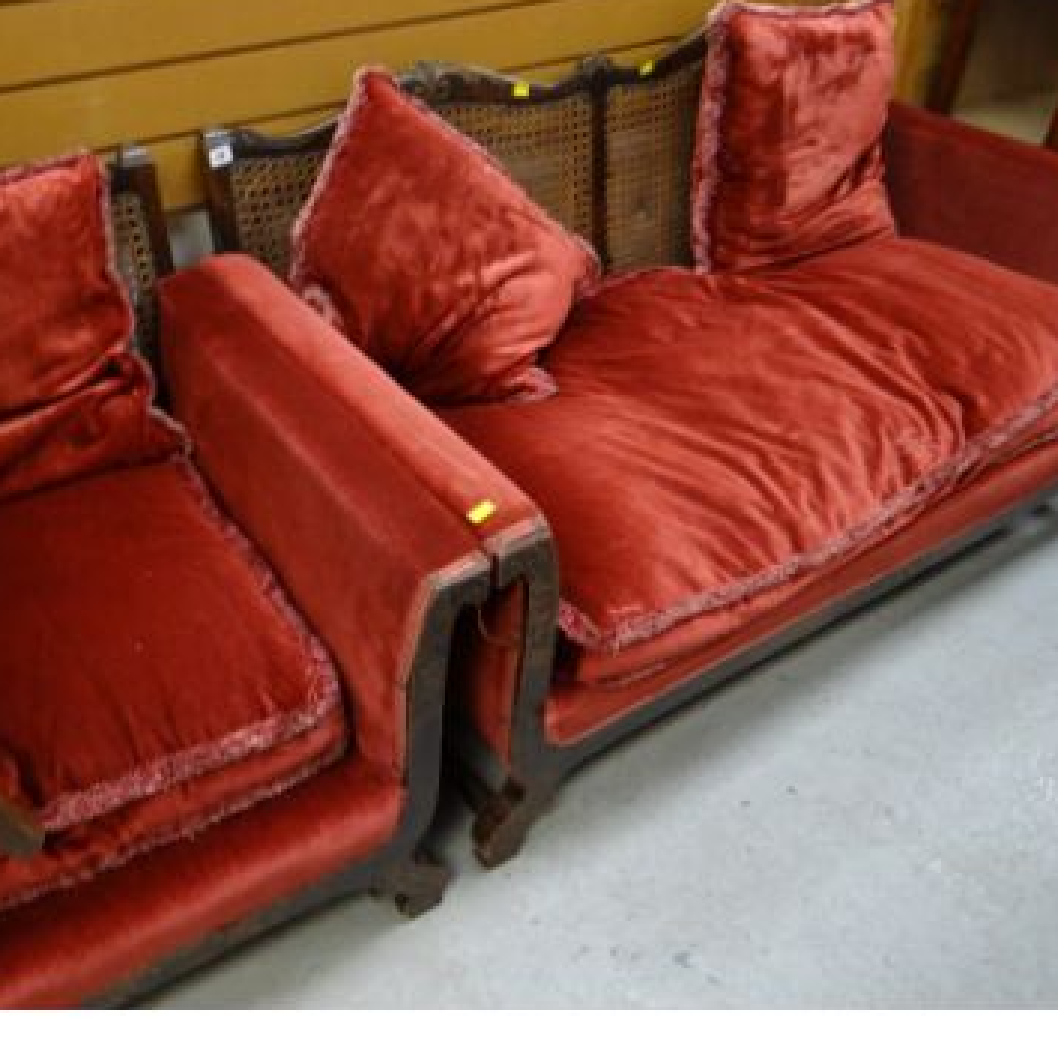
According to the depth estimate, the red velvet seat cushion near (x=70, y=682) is 145 centimeters from the camera.
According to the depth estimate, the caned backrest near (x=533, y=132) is 209 centimeters from the camera.
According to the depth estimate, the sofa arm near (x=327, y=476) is 146 centimeters from the camera.
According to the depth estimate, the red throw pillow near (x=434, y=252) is 185 centimeters from the camera.
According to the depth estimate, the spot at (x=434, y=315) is 186 centimeters from the camera.
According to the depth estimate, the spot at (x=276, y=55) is 190 centimeters from the camera.
